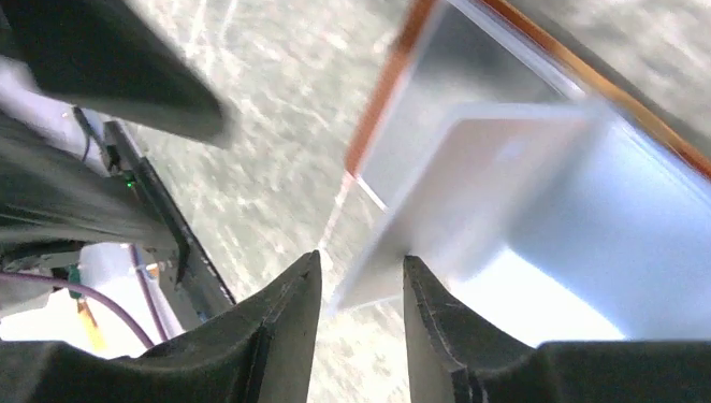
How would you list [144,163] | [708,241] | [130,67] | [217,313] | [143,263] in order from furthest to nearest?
1. [143,263]
2. [144,163]
3. [217,313]
4. [130,67]
5. [708,241]

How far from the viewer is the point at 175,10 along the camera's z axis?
346 mm

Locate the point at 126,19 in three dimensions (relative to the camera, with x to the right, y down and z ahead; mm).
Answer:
(-65, -51, 135)

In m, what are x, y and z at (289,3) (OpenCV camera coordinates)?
(-0.034, -0.102, 0.243)

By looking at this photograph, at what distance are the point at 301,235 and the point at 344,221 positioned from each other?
0.149ft

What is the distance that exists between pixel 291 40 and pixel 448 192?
5.99 inches

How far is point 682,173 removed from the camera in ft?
0.40

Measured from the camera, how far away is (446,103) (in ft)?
0.57

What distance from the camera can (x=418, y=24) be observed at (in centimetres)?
18.0

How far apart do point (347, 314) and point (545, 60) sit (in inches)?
6.91

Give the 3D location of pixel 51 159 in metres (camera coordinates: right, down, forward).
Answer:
(-0.071, -0.010, 0.112)

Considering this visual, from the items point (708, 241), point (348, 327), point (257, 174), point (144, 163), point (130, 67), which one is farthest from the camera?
point (144, 163)

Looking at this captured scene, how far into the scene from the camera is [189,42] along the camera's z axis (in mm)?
342

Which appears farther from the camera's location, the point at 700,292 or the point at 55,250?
the point at 55,250

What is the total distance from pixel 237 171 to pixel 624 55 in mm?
255

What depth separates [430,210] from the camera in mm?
137

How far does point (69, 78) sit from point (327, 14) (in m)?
0.12

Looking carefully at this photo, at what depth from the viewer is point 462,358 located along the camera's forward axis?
6.8cm

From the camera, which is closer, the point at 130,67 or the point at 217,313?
the point at 130,67

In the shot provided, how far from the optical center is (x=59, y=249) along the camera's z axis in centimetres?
42.2

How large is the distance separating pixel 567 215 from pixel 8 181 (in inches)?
6.16

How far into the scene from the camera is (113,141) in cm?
50.9

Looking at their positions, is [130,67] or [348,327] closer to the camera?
[130,67]
